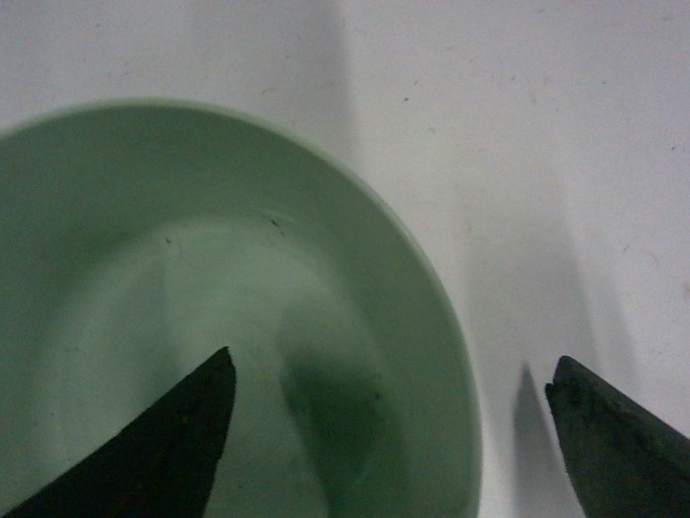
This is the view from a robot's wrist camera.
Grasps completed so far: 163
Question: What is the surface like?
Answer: It is a pale, whitish surface with small dark specks and soft shadows.

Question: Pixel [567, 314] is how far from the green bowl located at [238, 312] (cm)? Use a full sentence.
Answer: From the green bowl located at [238, 312] to pixel [567, 314] it is 9.0cm.

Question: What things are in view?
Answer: A round, shallow dish and two dark gripper fingertips are in view.

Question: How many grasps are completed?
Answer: 163 grasps have been completed so far.

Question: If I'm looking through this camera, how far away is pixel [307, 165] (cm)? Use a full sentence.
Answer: From where the picture was taken, pixel [307, 165] is about 9.0cm away.

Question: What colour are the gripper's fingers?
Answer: Black or very dark

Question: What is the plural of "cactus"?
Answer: Cacti or cactuses

